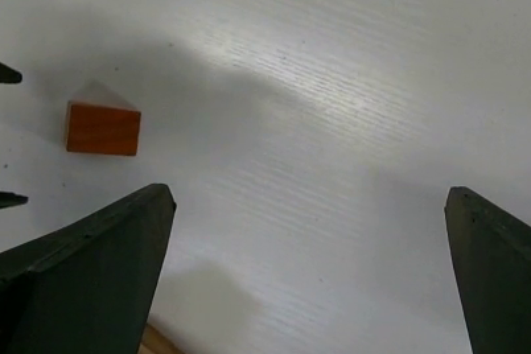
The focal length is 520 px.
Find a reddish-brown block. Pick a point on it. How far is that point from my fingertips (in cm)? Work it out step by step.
Where the fingertips would meet: pixel (307, 196), depth ~ 14.9 cm
Reddish-brown block: pixel (102, 130), depth ~ 32.8 cm
Ahead = object depth - fingertip depth = 32.8 - 14.9 = 17.9 cm
Right of the fingertips ~ -13.7 cm
Down from the fingertips ~ -1.9 cm
Total distance = sqrt(ahead**2 + right**2 + down**2) = sqrt(17.9**2 + (-13.7)**2 + (-1.9)**2) = 22.6 cm
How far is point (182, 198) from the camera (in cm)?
33.1
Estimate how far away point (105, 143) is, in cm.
33.0
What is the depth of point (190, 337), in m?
0.331
